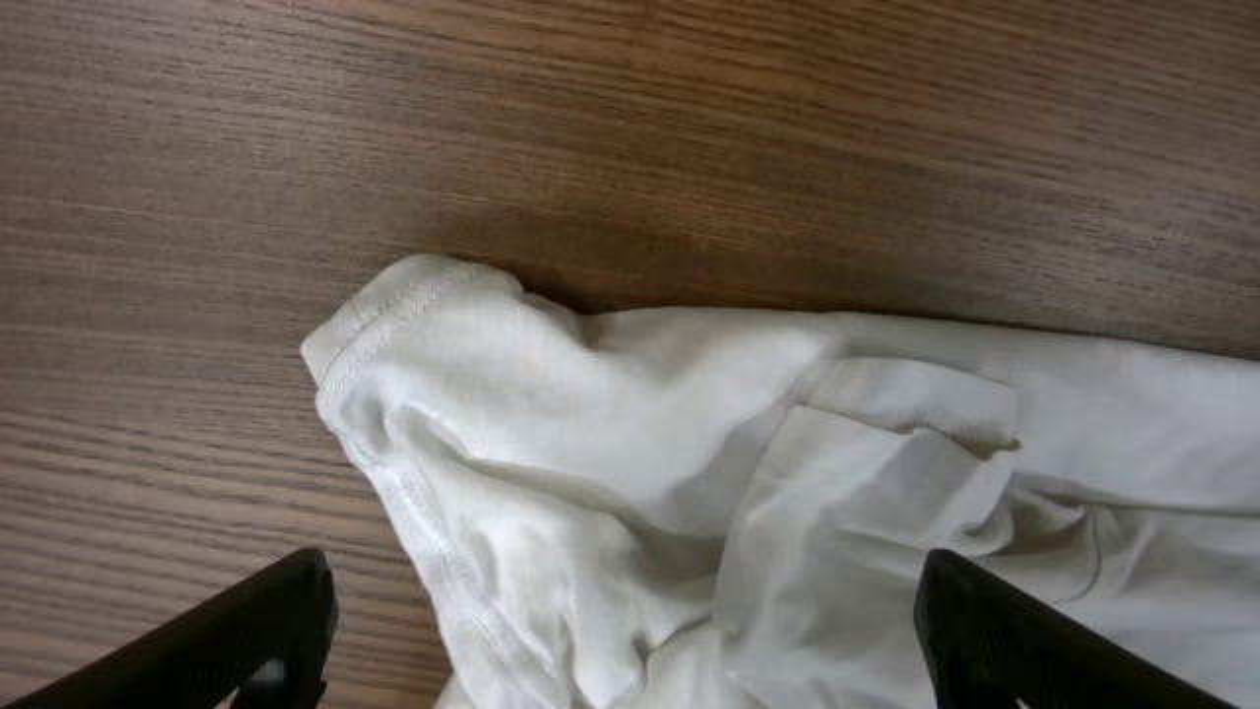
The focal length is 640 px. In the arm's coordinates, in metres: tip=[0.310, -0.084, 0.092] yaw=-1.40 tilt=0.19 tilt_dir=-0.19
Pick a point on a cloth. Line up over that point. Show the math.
Cloth: at (676, 479)
Spot straight below the gripper: (607, 390)
Offset right in the image ≈ 0.021 m
Offset up in the image ≈ -0.030 m
Image right, in the arm's axes = (cos(yaw), sin(yaw)) = (cos(-1.40), sin(-1.40)) = (0.170, -0.985)
Image up, in the arm's axes = (-sin(yaw), cos(yaw)) = (0.985, 0.170)
Move = offset right × image right + offset up × image up = 0.021 × (0.170, -0.985) + (-0.030) × (0.985, 0.170) = (-0.026, -0.026) m
Target = tip + move = (0.310, -0.084) + (-0.026, -0.026) = (0.284, -0.110) m
Length of the move = √((-0.026)² + (-0.026)²) = 0.037 m
Already lined up (within 0.02 m)? 0.037 ≥ 0.02, so no
